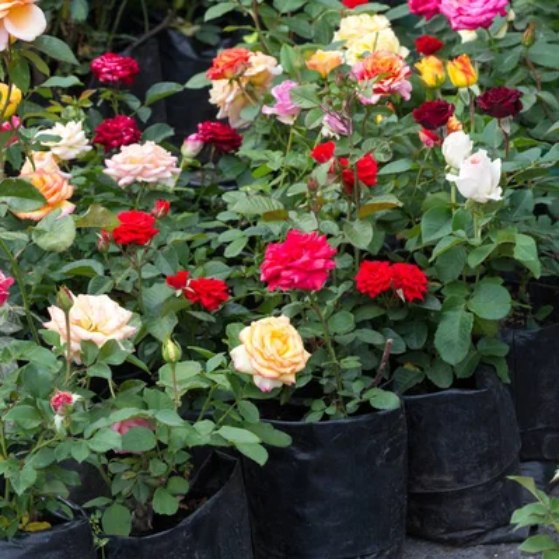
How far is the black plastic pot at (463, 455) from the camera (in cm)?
359.2
